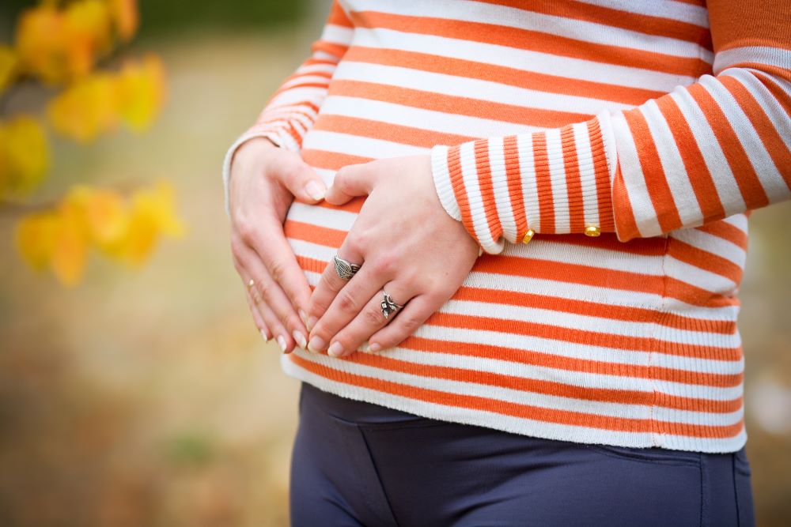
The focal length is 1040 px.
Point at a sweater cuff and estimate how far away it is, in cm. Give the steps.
Location: (529, 182)
Endpoints: (437, 193), (613, 171)
Span in pixels = sqrt((613 - 437)**2 + (193 - 171)**2) = 177 px
True span ~ 12.5 cm
Depth = focal length * true span / span in pixels = 1040 * 12.5 / 177 = 73.4 cm
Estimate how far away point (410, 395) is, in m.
0.791
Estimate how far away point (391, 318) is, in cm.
77.9
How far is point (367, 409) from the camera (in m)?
0.823
